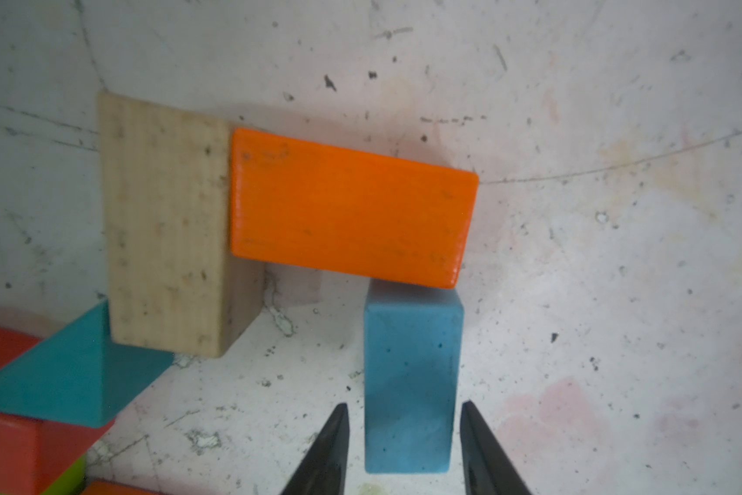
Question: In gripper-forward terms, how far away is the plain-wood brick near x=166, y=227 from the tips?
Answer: 0.5 centimeters.

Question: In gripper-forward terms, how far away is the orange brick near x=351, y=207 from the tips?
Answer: 0.8 centimeters.

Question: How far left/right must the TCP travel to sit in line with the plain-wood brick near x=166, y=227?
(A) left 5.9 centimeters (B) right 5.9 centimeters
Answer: (A)

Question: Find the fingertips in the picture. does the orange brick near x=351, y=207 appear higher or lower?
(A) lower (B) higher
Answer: (B)

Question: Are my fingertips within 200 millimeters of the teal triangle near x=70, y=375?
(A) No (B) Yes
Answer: (B)

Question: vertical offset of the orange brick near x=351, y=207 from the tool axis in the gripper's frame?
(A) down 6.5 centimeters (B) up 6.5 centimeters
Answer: (B)

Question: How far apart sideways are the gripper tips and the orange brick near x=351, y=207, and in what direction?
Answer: Left 1.4 centimeters.

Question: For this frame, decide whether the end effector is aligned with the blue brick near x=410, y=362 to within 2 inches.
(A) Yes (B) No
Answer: (A)

